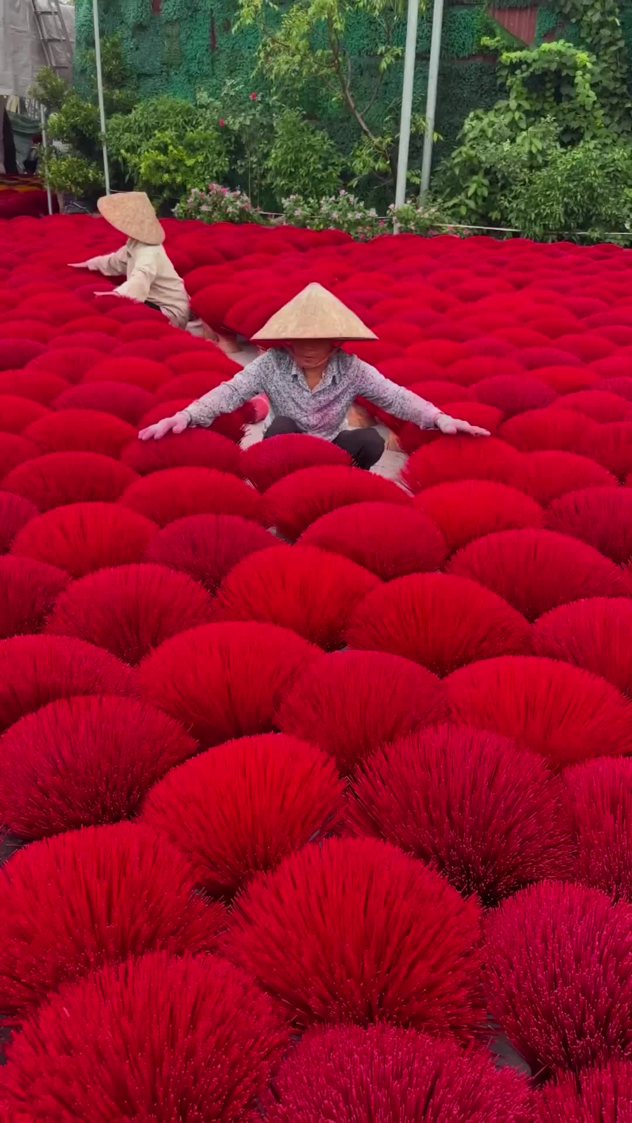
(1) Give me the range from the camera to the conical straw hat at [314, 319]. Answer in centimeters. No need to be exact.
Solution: 496 cm
